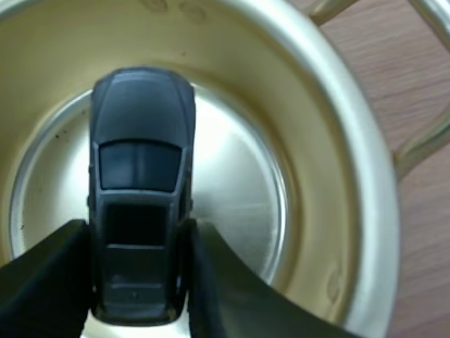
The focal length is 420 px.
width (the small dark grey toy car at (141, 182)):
2.4 centimetres
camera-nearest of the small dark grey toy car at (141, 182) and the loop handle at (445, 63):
the small dark grey toy car
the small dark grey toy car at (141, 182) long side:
6.7 centimetres
